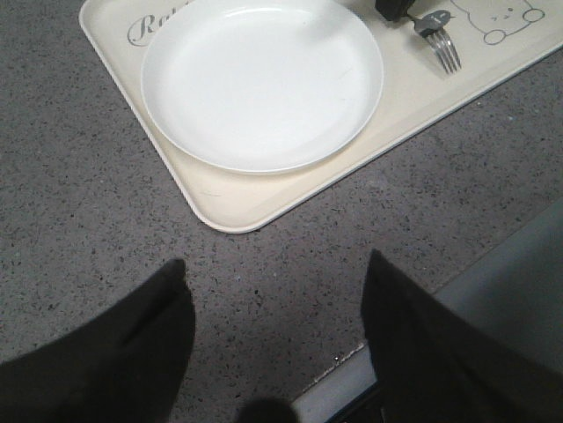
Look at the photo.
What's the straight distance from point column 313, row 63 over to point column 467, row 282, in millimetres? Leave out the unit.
202
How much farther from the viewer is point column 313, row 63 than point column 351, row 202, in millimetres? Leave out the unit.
52
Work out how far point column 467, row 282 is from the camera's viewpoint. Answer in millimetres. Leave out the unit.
273
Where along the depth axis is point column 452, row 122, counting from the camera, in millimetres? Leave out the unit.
330
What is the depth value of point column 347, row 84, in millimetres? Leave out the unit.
343
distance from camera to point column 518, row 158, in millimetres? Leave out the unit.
315
